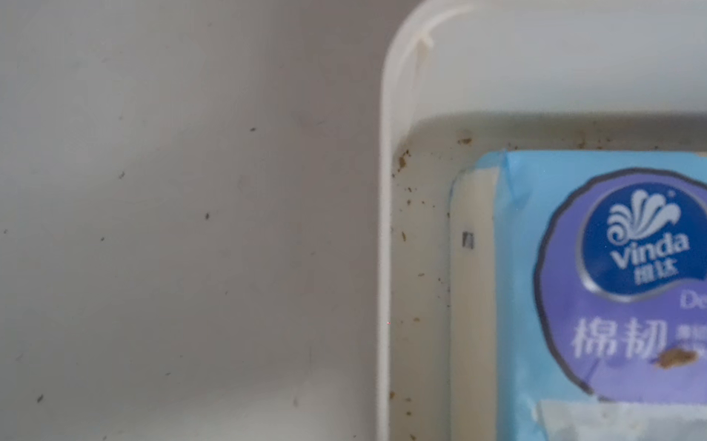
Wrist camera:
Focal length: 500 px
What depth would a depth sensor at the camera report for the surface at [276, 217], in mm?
172 millimeters
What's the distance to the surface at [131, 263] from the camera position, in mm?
175 millimeters
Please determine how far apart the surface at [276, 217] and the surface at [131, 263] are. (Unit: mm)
51 millimeters
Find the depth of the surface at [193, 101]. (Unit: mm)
176 millimeters
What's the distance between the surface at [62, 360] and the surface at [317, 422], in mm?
87 millimeters
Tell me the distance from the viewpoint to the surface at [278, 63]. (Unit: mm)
174 millimeters
